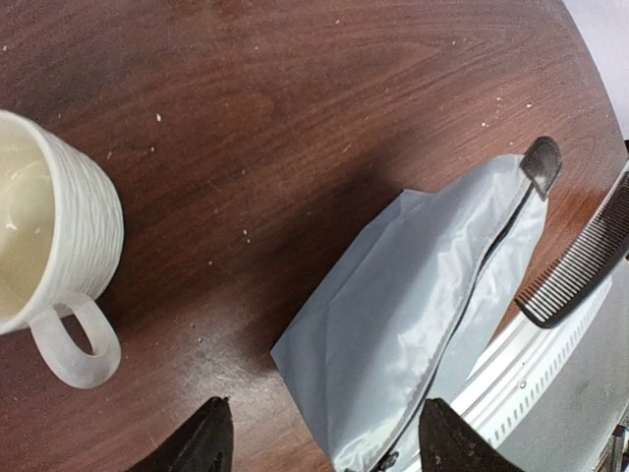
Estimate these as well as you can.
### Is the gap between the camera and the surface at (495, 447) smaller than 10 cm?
no

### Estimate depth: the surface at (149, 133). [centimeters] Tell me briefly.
18.0 cm or so.

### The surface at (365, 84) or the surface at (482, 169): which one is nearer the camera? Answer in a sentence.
The surface at (482, 169) sits closer.

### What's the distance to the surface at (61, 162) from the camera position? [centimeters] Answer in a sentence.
That's 9.9 cm.

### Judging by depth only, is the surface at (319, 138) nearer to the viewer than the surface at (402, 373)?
no

